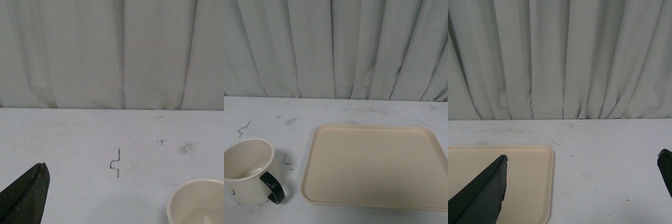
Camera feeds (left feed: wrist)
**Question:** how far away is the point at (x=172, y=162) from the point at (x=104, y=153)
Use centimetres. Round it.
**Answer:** Straight-line distance, the point at (x=104, y=153) to the point at (x=172, y=162): 12 cm.

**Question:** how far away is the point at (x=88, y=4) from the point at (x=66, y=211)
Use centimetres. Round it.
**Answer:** Straight-line distance, the point at (x=66, y=211) to the point at (x=88, y=4): 32 cm.

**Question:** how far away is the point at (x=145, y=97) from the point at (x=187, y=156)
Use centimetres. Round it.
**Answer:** Straight-line distance, the point at (x=187, y=156) to the point at (x=145, y=97): 16 cm.

